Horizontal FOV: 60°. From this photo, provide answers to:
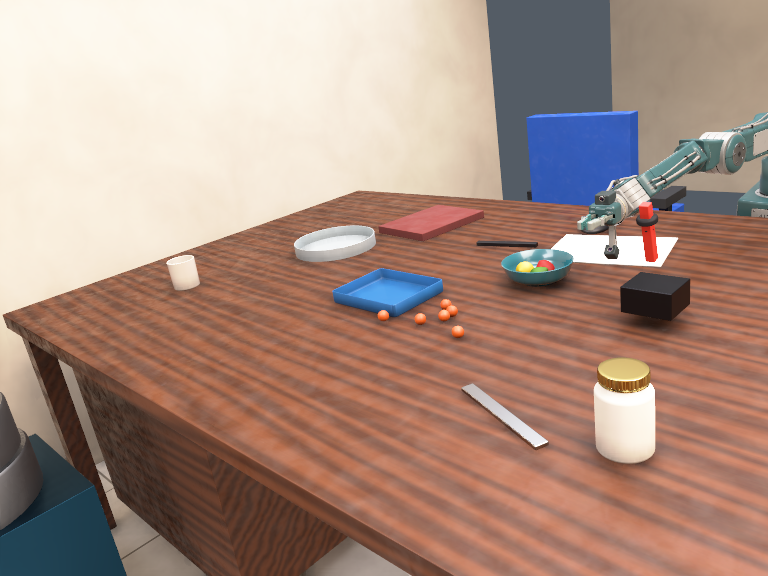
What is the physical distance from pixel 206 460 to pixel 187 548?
20.58 inches

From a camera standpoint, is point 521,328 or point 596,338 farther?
point 521,328

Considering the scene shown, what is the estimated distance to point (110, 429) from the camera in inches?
81.19

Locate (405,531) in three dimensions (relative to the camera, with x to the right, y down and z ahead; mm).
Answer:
(28, 315, 853)

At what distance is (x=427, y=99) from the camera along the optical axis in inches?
143.93

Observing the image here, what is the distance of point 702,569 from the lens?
72.9cm

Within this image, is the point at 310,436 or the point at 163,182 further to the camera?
the point at 163,182

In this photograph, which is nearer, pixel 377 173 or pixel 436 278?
pixel 436 278

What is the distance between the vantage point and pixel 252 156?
2.916m

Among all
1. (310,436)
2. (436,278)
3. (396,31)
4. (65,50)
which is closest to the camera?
(310,436)

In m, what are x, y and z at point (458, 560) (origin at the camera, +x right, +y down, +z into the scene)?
(0.090, 0.328, 0.793)

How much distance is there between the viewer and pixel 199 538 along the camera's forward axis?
5.959 feet

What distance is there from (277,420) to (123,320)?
2.650ft

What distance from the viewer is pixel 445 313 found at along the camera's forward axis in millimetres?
1444

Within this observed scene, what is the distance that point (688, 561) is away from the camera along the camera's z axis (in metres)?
0.742

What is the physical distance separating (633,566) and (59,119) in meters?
2.325

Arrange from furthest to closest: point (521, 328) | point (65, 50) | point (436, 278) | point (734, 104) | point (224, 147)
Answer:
point (734, 104) → point (224, 147) → point (65, 50) → point (436, 278) → point (521, 328)

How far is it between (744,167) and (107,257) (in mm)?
4320

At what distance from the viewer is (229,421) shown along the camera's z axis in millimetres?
1184

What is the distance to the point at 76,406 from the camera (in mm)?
2529

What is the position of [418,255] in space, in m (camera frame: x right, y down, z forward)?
(0.101, -0.095, 1.924)

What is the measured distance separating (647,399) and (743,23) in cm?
452.4

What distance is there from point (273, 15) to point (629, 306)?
223.5 cm
